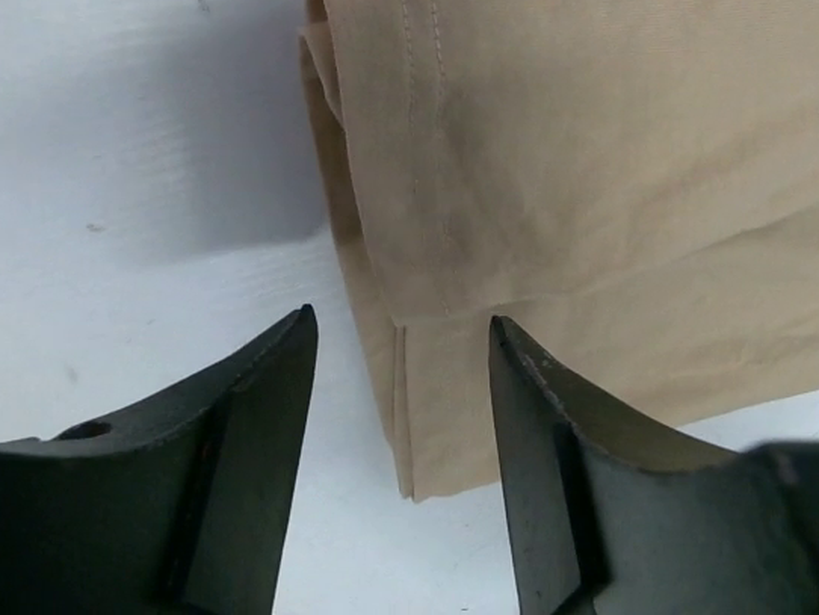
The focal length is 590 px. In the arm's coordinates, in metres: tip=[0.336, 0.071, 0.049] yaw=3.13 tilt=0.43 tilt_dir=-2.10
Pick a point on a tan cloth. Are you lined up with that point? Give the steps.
Tan cloth: at (617, 127)
Going straight down, the gripper lands at: (391, 292)
Offset right in the image ≈ 0.058 m
Offset up in the image ≈ 0.044 m
Image right, in the arm's axes = (cos(yaw), sin(yaw)) = (cos(3.13), sin(3.13)) = (-1.000, 0.012)
Image up, in the arm's axes = (-sin(yaw), cos(yaw)) = (-0.012, -1.000)
Move = offset right × image right + offset up × image up = 0.058 × (-1.000, 0.012) + 0.044 × (-0.012, -1.000) = (-0.059, -0.043) m
Goal = tip + move = (0.336, 0.071) + (-0.059, -0.043) = (0.277, 0.028) m
Length of the move = √((-0.059)² + (-0.043)²) = 0.073 m
Lined up (within 0.02 m)? 0.073 ≥ 0.02, so no
